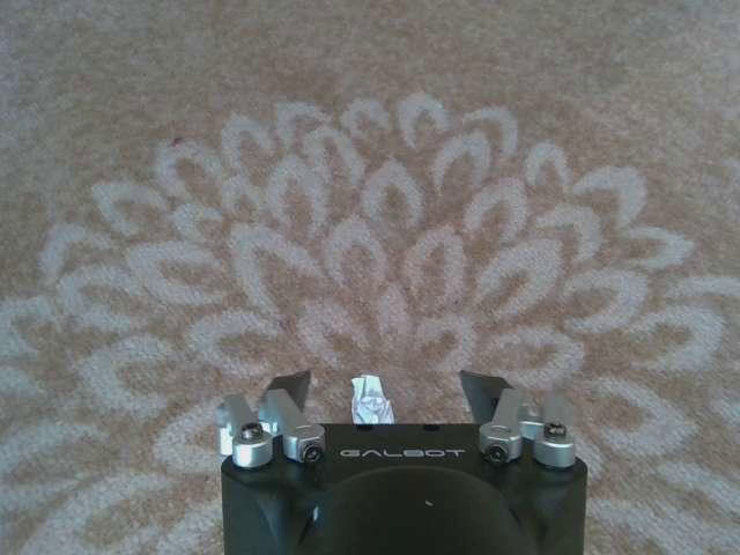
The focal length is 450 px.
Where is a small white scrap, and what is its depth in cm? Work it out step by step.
Pixel: (372, 399)
Edges: (351, 400), (387, 399)
Span in pixels = √((387 − 351)² + (400 − 399)²) = 36 px
True span ≈ 1.9 cm
Distance = focal length × true span / span in pixels = 450 × 1.9 / 36 = 23.8 cm
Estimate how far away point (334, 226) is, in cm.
28.3
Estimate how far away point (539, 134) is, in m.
0.33
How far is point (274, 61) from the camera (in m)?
0.35
